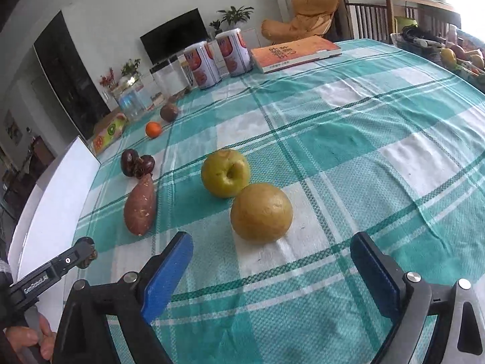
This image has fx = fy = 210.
Tell me whether the small orange at [153, 129] is left or right of the yellow fruit at [261, 212] in the image.
Answer: left
Answer farther or closer: relative to the camera, which way must the sweet potato move to reach the book?
Answer: farther
In this wrist-camera image, is the brown fruit at [170, 111] farther from the camera than the green apple or closer to it?
Answer: farther
To be placed on the yellow fruit at [261, 212], does the brown fruit at [170, 111] have to go down or up in the frame?
Answer: down
To get the brown fruit at [170, 111] to the sweet potato, which way does it have to go in the frame: down or up?
Answer: down
Judging by the image, which way, down or up, should the sweet potato go to reach the book?
Answer: up
